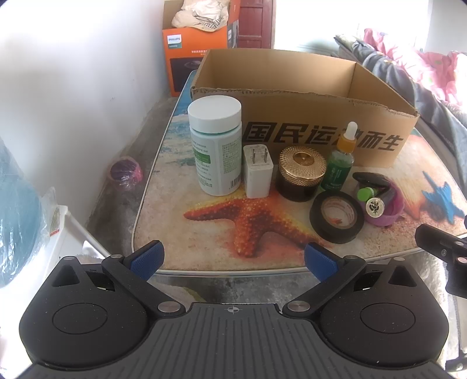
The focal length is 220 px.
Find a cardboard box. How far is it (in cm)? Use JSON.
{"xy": [295, 98], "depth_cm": 20.6}
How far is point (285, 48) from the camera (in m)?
1.670
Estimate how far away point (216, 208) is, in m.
0.242
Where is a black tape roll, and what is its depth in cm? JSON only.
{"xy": [336, 215], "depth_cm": 23.2}
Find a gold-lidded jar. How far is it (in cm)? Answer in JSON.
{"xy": [302, 166], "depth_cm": 22.3}
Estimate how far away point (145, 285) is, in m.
0.069
